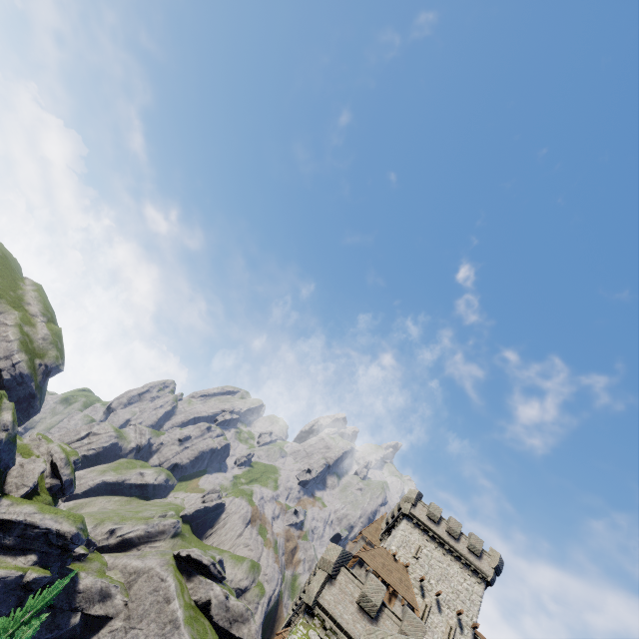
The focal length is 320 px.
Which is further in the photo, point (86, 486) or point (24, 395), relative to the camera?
point (86, 486)

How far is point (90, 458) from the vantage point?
258ft

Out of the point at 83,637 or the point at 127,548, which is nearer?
the point at 83,637

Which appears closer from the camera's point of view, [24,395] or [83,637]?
[83,637]

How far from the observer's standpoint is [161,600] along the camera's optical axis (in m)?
48.8

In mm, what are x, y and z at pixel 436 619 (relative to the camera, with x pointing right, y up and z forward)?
(11509, -29434, 31344)

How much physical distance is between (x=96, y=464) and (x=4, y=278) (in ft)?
157

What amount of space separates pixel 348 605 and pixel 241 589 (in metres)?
60.8

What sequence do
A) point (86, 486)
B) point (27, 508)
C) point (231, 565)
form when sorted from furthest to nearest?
point (86, 486), point (231, 565), point (27, 508)

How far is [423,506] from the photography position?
38.8 meters

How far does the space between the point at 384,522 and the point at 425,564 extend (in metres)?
12.0

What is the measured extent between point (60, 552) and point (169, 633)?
62.3 ft

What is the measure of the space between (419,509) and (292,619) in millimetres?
18893

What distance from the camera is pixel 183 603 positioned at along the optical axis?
49.2 m

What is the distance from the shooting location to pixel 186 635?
45.0m

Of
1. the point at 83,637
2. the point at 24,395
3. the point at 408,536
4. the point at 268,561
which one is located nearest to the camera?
the point at 408,536

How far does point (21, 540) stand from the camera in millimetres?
40562

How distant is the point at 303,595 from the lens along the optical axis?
1164 inches

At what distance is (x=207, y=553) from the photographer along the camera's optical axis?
5750 cm

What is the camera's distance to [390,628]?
20.8 meters

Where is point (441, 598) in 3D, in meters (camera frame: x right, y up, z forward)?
(12.50, -28.52, 32.66)

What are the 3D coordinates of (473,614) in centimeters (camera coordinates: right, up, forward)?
(1551, -2967, 3212)

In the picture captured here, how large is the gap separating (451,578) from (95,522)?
60821 millimetres
